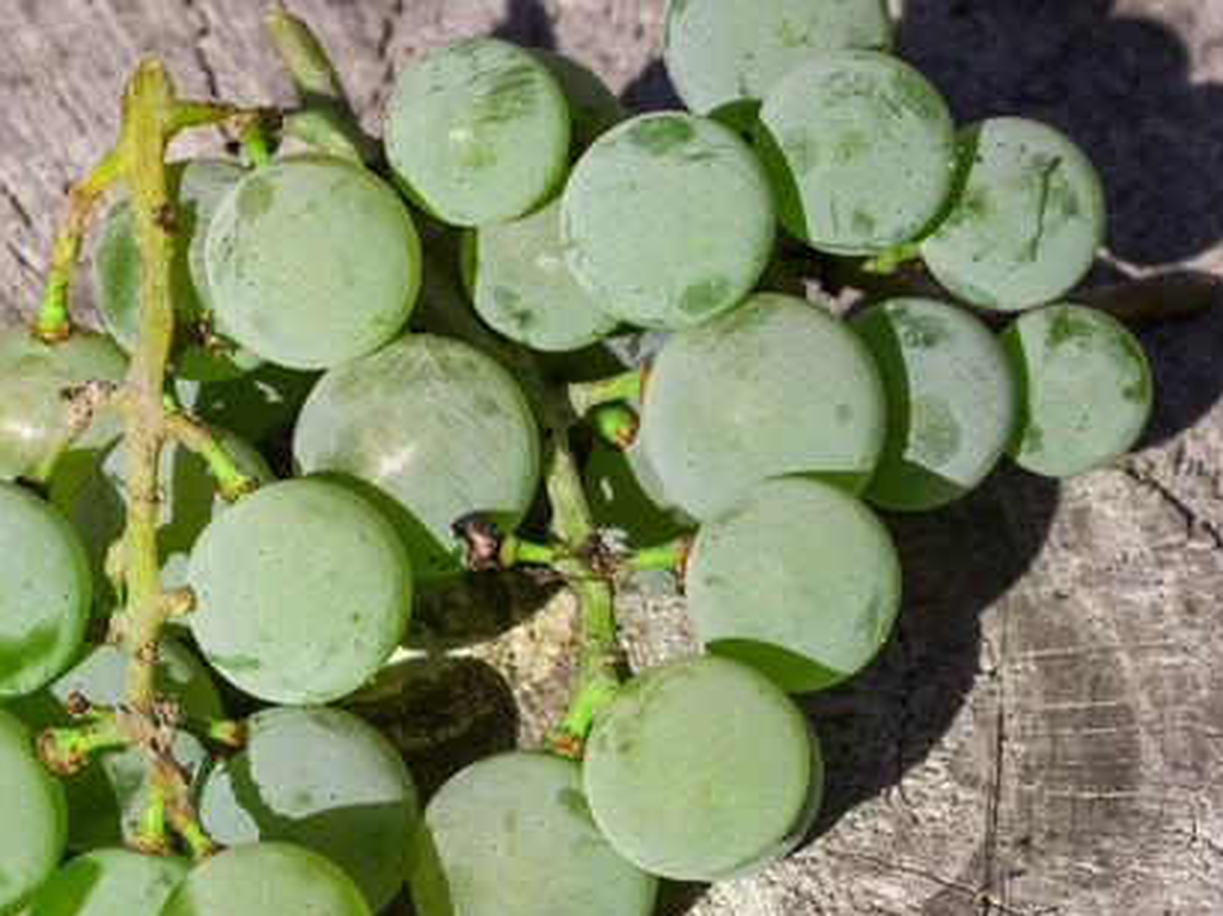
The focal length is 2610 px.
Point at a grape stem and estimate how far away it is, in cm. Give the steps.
Pixel: (138, 450)
Opposite edges: (138, 69), (138, 849)
Size in the image = 849 - 69 = 780 px
True size ≈ 5.5 cm
Distance from the camera = focal length * true size / size in the image = 2610 * 5.5 / 780 = 18.4 cm
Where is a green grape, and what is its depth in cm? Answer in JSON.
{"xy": [525, 878], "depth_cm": 18.3}
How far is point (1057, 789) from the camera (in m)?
0.20
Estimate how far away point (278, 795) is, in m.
0.18
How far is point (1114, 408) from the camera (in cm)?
20.0
